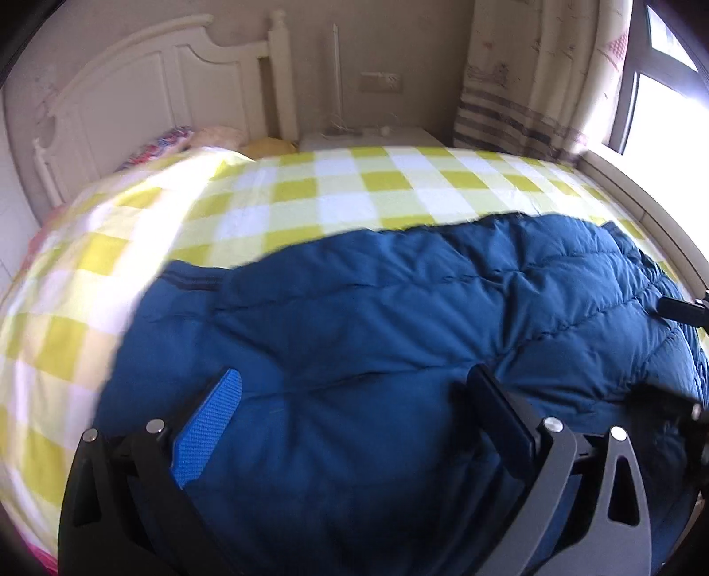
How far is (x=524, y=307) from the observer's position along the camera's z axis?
12.1cm

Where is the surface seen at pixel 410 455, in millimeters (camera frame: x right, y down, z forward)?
(22, 62, 89)

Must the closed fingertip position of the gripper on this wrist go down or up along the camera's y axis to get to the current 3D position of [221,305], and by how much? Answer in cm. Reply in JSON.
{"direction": "up", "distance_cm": 2.7}

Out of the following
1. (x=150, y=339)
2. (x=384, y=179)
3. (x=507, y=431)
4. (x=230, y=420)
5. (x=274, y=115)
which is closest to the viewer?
(x=507, y=431)

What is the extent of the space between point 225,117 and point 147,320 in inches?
41.17

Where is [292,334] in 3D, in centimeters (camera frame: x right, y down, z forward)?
(-2.9, 2.0, 12.6)

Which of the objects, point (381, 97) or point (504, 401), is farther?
point (381, 97)

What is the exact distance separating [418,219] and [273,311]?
0.640ft

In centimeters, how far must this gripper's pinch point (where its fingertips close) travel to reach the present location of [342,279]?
4.3

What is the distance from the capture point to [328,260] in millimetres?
149

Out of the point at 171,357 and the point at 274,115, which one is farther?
the point at 274,115

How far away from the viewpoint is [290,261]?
0.151 meters

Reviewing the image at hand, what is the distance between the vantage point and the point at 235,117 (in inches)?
32.71

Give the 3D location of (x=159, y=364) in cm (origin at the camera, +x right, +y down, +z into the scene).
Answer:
(-10.4, 3.9, 11.5)

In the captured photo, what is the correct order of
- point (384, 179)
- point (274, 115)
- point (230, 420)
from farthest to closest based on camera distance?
point (274, 115)
point (384, 179)
point (230, 420)

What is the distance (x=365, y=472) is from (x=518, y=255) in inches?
5.91

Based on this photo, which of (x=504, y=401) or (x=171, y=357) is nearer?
(x=504, y=401)

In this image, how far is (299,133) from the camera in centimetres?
94.9

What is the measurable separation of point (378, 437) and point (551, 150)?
0.698 metres

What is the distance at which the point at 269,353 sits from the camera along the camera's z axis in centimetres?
12.3

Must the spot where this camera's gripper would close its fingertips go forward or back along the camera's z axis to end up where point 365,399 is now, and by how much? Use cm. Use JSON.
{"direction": "back", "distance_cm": 2.5}

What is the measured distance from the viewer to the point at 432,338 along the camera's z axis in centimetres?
11.7

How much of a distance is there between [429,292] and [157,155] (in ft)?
2.908

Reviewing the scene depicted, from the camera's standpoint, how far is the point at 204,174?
0.345 metres

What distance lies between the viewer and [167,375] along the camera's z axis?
112mm

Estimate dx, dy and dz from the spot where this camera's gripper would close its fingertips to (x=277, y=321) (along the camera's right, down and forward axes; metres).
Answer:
(-0.038, -0.020, 0.001)

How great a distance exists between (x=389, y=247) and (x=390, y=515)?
0.446 ft
